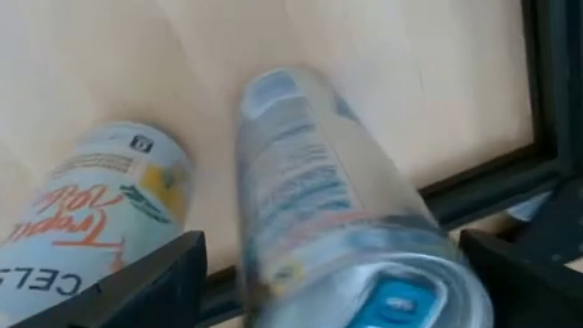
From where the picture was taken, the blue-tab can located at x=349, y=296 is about 0.089 m away.
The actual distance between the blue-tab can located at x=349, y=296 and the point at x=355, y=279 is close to 0.005 m.
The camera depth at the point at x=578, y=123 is 0.209 m.
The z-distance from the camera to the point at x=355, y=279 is 0.087 m.
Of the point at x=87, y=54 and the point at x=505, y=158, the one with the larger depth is the point at x=505, y=158.
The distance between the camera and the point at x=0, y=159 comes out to 0.207 m.
